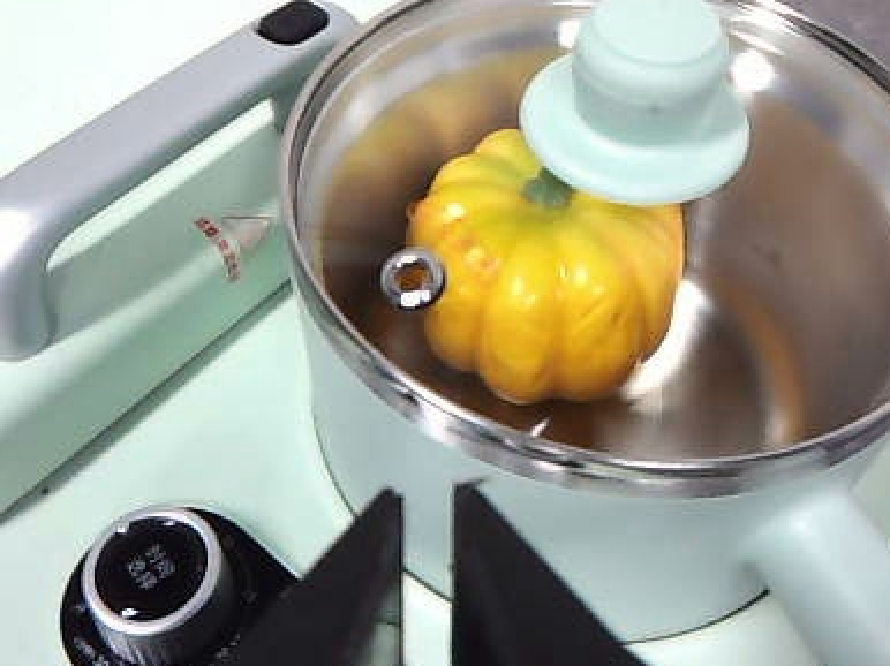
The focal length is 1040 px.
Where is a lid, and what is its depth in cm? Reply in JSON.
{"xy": [828, 286], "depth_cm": 27.7}
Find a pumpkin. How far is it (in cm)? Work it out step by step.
Position in the image: (552, 305)
Endpoints: (408, 215), (662, 336)
Span in the image = √((662 - 408)² + (336 - 215)²) = 281 px
Actual span ≈ 7.9 cm
Depth = focal length × actual span / span in the image = 1040 × 7.9 / 281 = 29.2 cm
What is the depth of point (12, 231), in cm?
25.4
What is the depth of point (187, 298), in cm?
29.5
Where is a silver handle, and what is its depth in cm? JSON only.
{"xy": [14, 231], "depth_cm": 25.4}
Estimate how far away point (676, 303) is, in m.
0.317
